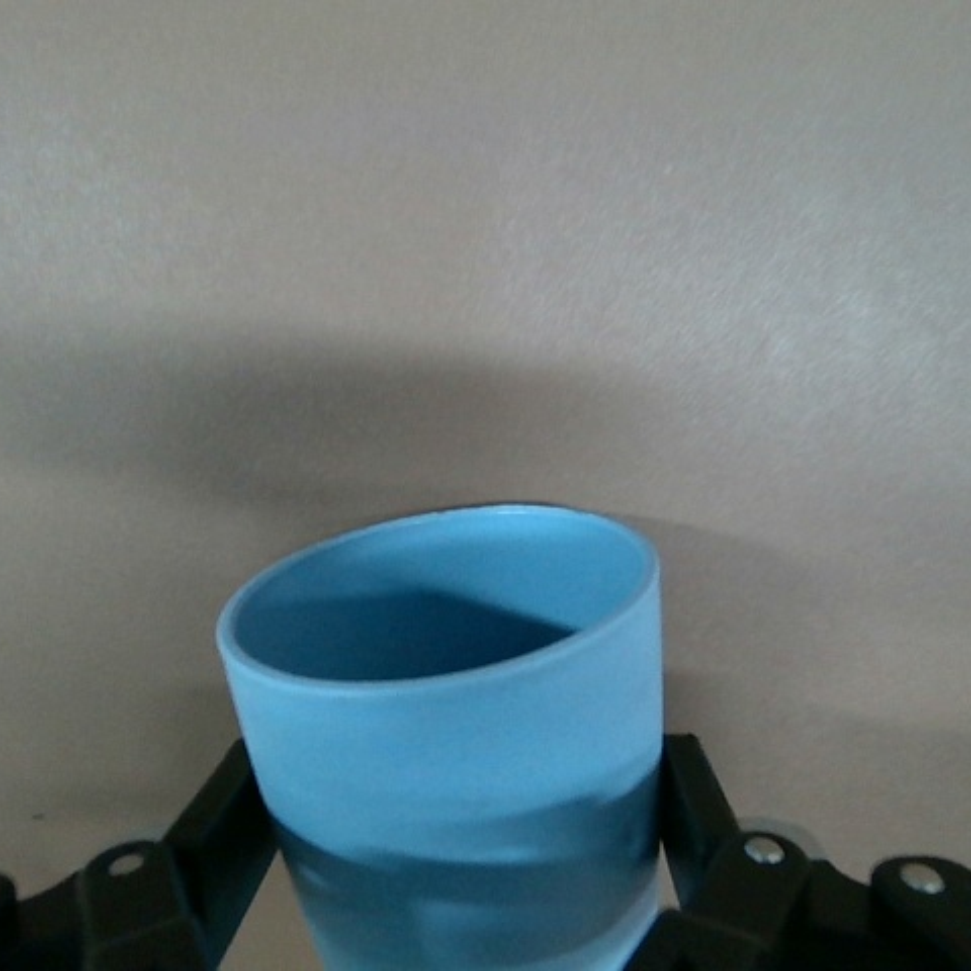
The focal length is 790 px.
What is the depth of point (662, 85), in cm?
15.4
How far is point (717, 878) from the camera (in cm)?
10.8
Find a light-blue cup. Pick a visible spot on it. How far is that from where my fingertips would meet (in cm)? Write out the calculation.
Where the fingertips would meet: at (471, 773), depth ~ 16.4 cm
Light-blue cup: at (433, 818), depth ~ 11.5 cm
Ahead = object depth - fingertip depth = 11.5 - 16.4 = -4.9 cm
Right of the fingertips ~ -0.2 cm
Down from the fingertips ~ -1.1 cm
Total distance = sqrt(ahead**2 + right**2 + down**2) = sqrt((-4.9)**2 + (-0.2)**2 + (-1.1)**2) = 5.0 cm
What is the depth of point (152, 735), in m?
0.183
